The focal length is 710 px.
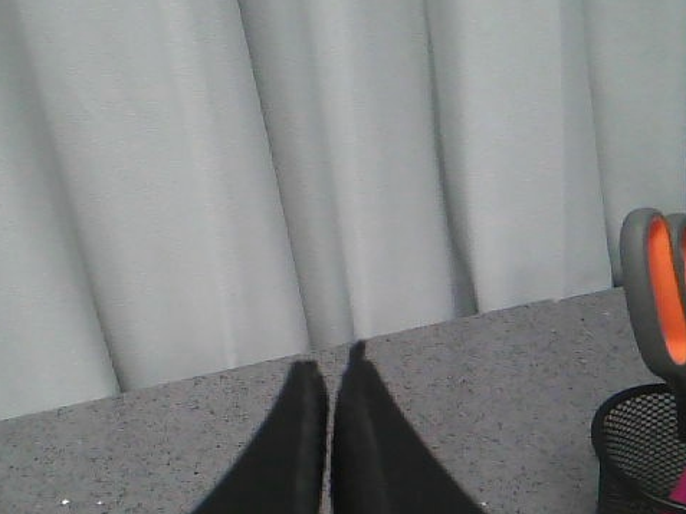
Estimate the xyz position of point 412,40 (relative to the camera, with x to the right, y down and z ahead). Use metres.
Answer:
(0.053, -0.167, 0.539)

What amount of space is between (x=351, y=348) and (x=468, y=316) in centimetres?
11.3

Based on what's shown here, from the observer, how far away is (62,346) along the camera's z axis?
0.55m

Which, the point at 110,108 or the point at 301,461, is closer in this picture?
the point at 301,461

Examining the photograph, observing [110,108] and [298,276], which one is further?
[298,276]

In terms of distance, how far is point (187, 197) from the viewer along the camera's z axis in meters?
0.54

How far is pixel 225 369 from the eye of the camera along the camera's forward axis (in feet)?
1.97

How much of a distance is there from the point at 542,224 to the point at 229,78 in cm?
29.5

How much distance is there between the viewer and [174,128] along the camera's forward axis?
0.52 m

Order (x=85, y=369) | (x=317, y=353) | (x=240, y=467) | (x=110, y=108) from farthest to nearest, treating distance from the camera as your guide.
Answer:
(x=317, y=353) → (x=85, y=369) → (x=110, y=108) → (x=240, y=467)

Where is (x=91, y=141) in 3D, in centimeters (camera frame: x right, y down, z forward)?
(-18.9, -8.7, 52.6)

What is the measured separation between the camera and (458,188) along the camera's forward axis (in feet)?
1.99

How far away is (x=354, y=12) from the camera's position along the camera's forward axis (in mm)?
489

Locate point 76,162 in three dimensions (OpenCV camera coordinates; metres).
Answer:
(-0.201, -0.071, 0.531)

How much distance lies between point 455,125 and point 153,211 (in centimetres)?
25.3

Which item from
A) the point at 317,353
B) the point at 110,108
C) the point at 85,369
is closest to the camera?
the point at 110,108

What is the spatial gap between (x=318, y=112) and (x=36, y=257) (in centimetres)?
23.2

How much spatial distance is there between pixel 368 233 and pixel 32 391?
29.1cm

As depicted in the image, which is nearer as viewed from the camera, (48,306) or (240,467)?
(240,467)

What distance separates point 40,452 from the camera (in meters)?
0.53

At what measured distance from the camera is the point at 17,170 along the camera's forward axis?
1.597 ft

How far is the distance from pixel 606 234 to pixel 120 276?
16.61 inches

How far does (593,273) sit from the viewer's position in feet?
2.13
